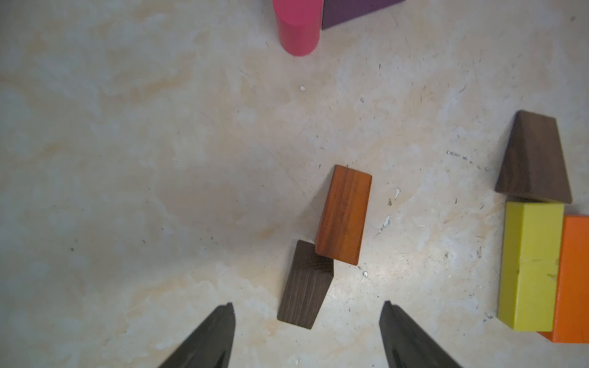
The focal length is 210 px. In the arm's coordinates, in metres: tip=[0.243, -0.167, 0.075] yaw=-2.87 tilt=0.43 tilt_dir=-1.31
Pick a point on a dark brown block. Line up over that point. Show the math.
Dark brown block: pixel (306, 287)
Where the gripper would land: (301, 270)
Gap right in the image: about 0.004 m
Gap up in the image: about -0.012 m
Image right, in the arm's axes = (cos(yaw), sin(yaw)) = (cos(-2.87), sin(-2.87)) = (-0.963, -0.268)
Image up, in the arm's axes = (-sin(yaw), cos(yaw)) = (0.268, -0.963)
Move = gap right * image right + gap up * image up = 0.004 * (-0.963, -0.268) + (-0.012) * (0.268, -0.963) = (-0.007, 0.010) m
Target = tip + move = (0.243, -0.167) + (-0.007, 0.010) = (0.236, -0.157) m
Length of the move = sqrt((-0.007)^2 + 0.010^2) = 0.012 m
Lined up to begin with (within 0.02 m)? 0.012 < 0.02, so yes
